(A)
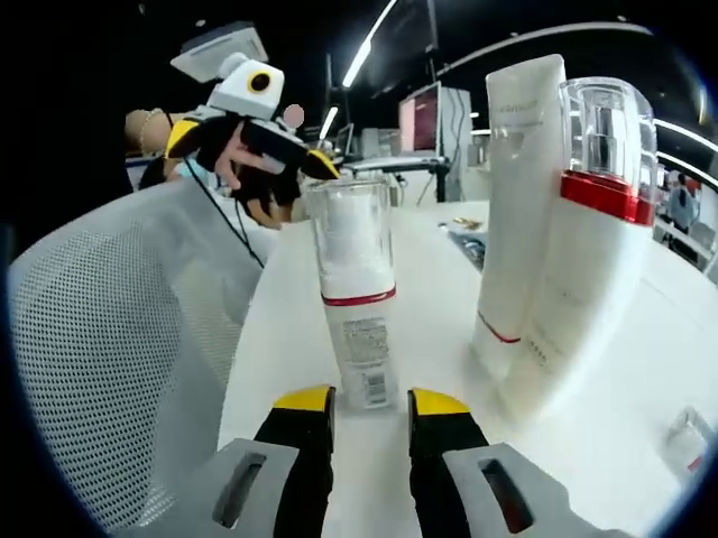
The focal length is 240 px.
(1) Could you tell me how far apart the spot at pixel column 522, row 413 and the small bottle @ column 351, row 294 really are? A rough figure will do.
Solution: 11 centimetres
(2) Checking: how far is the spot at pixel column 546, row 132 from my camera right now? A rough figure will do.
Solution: 7 centimetres
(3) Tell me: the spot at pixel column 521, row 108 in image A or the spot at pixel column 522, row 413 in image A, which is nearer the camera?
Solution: the spot at pixel column 521, row 108 in image A
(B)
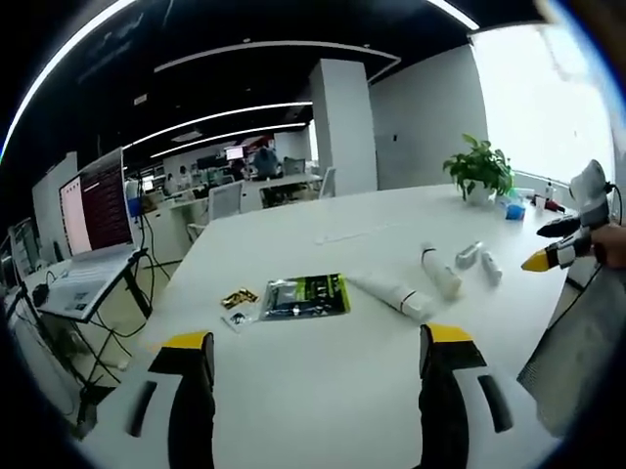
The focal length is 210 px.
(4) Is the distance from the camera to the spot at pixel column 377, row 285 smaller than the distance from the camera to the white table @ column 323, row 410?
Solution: no
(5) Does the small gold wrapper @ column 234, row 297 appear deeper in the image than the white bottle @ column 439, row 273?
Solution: yes
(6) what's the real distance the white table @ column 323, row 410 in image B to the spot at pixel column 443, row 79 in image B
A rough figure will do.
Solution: 348 centimetres
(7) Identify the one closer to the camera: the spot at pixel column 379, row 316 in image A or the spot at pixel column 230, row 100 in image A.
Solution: the spot at pixel column 379, row 316 in image A
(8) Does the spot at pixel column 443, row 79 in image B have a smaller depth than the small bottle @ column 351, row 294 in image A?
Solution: no
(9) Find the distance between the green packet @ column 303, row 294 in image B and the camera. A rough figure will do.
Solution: 39 centimetres
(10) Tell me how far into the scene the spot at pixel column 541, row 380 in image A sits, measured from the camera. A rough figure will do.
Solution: 8 centimetres
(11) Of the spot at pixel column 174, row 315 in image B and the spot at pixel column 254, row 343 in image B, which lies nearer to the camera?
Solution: the spot at pixel column 254, row 343 in image B
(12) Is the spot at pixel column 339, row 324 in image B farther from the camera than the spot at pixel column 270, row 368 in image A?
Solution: yes
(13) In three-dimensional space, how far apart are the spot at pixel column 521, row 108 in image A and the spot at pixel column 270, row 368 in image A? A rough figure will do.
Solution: 23 centimetres
